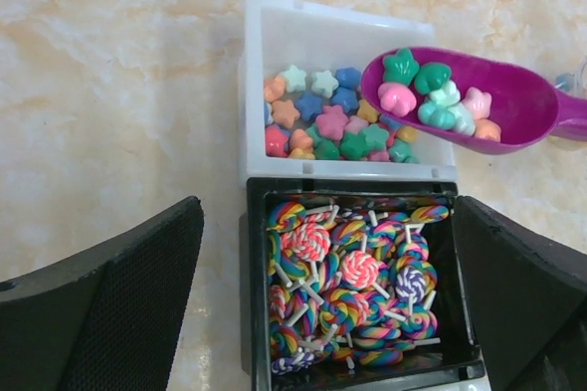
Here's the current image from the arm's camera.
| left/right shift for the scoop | 13.2 cm to the right |
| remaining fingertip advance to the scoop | 11.4 cm |
